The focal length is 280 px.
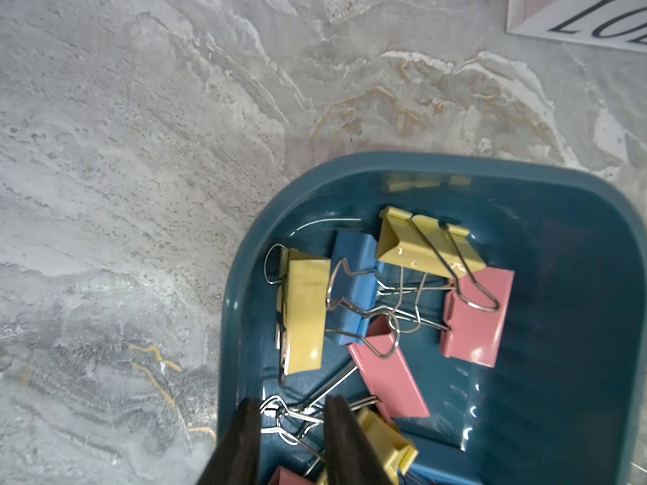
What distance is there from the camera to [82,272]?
12.0cm

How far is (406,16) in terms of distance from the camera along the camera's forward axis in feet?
0.491

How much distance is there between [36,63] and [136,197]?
2.52 inches

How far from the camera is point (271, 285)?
5.56 inches

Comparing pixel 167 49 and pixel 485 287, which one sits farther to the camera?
pixel 485 287

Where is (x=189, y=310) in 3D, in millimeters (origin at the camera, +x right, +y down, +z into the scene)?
(-68, 32, 135)

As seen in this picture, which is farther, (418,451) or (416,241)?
(418,451)

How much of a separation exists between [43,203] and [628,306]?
23.8cm

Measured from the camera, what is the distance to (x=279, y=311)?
13.3 centimetres

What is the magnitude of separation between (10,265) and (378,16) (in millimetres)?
205

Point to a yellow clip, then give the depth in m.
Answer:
[388, 435], 0.151 m

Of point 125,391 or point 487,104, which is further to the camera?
point 487,104

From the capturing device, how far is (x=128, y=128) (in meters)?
0.120

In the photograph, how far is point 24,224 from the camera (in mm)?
112

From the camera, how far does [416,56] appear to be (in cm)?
15.3

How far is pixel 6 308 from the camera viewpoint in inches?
4.45

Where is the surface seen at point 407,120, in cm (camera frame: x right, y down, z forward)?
(4.3, -6.0, 15.6)

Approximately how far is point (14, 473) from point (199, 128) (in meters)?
0.181
